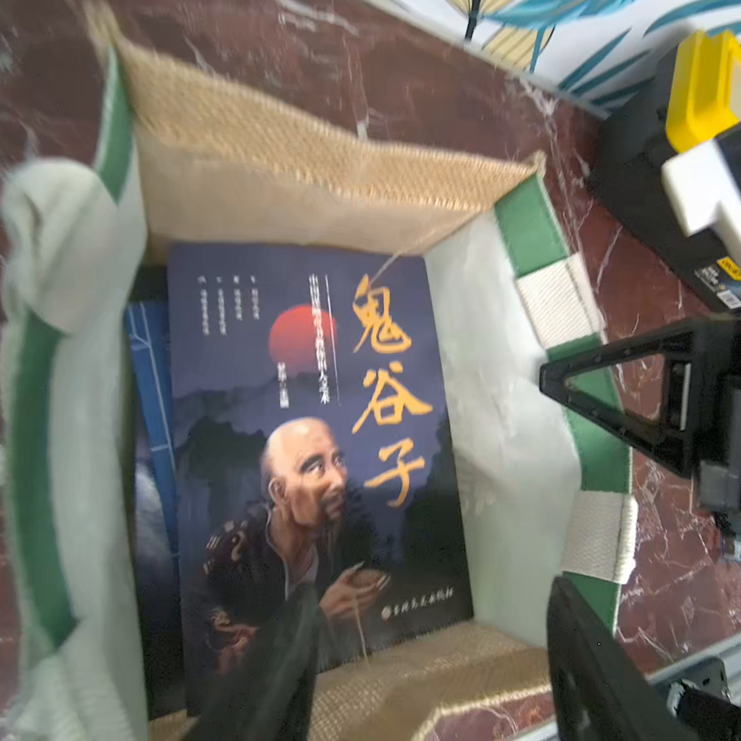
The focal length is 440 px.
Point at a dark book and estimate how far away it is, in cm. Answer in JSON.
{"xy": [313, 433], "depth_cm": 23.6}
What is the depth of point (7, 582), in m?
0.266
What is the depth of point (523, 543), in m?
0.246
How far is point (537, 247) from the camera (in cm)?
23.0
